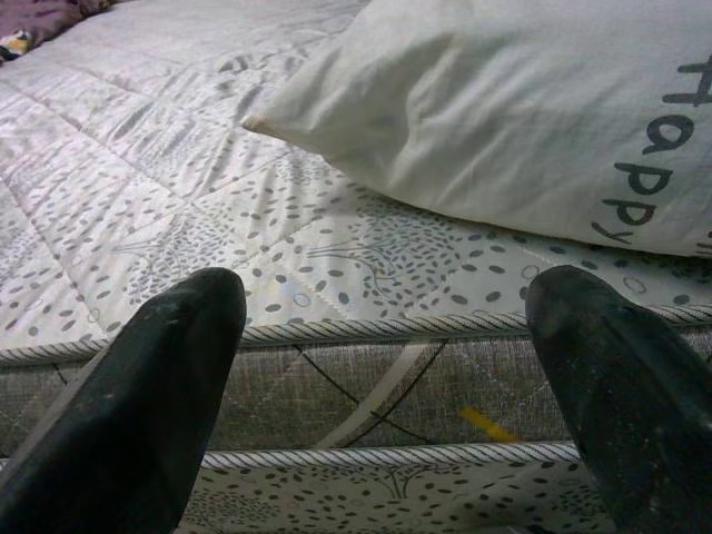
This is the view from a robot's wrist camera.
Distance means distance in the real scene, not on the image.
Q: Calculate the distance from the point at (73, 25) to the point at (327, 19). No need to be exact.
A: It's about 0.75 m.
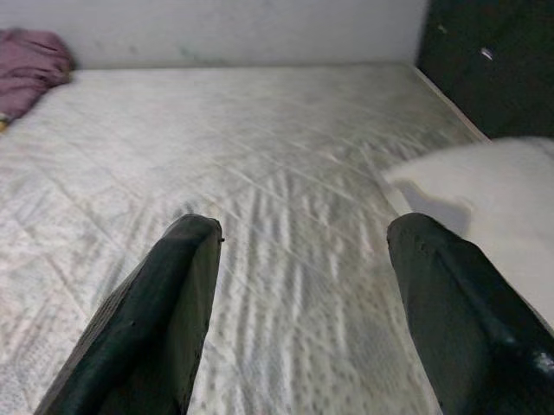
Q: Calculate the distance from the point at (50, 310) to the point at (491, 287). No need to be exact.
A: It's about 0.58 m.
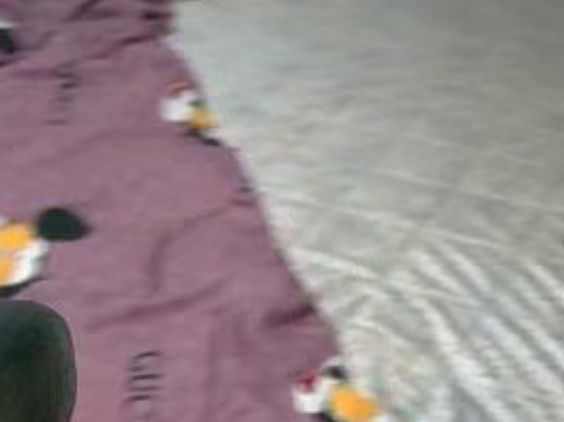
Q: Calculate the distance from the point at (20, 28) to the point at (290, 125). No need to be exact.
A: It's about 0.34 m.
